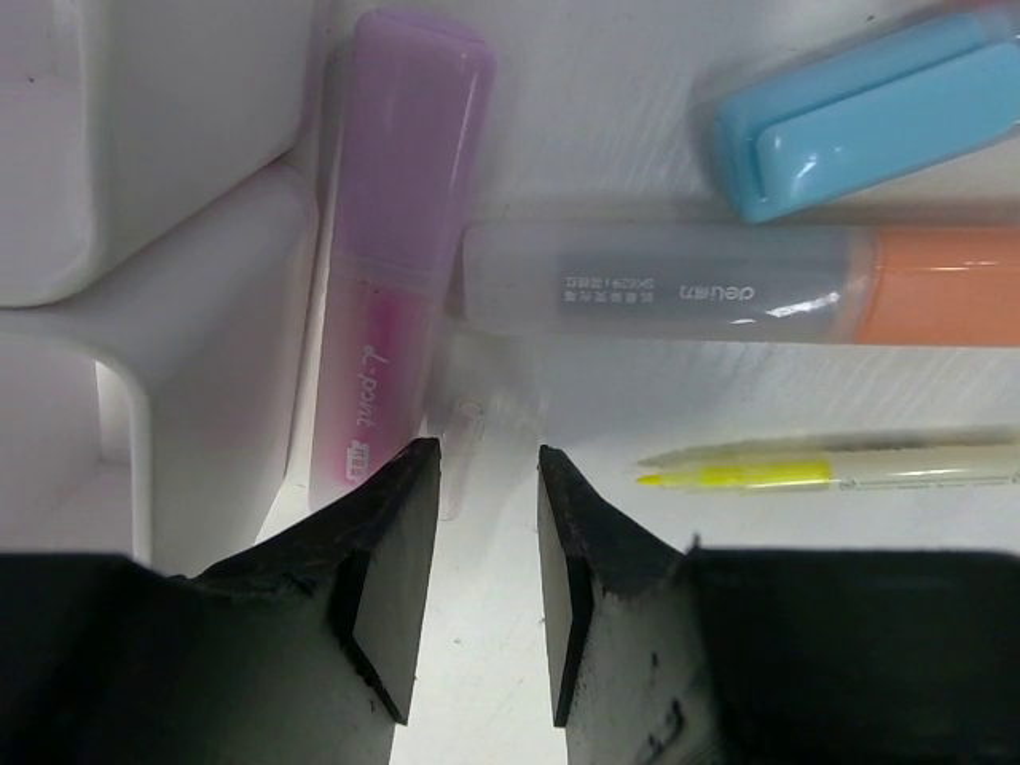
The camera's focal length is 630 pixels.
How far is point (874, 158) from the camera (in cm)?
10.4
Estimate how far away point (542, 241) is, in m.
0.121
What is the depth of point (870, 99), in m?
0.099
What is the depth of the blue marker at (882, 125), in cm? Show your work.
Actual size ≈ 2.2 cm
Endpoints: (855, 48), (900, 176)
Apparent size = √((900 − 855)² + (176 − 48)²) = 136 px
Depth = focal length × actual size ÷ apparent size = 630 × 2.2 ÷ 136 = 10.2 cm
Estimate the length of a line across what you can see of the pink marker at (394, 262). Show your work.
Actual size ≈ 2.2 cm
Endpoints: (332, 255), (449, 269)
Apparent size = √((449 − 332)² + (269 − 255)²) = 118 px
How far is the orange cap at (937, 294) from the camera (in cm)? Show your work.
Actual size ≈ 2.2 cm
Endpoints: (937, 230), (937, 345)
Apparent size = 345 − 230 = 115 px
Depth = focal length × actual size ÷ apparent size = 630 × 2.2 ÷ 115 = 12.1 cm
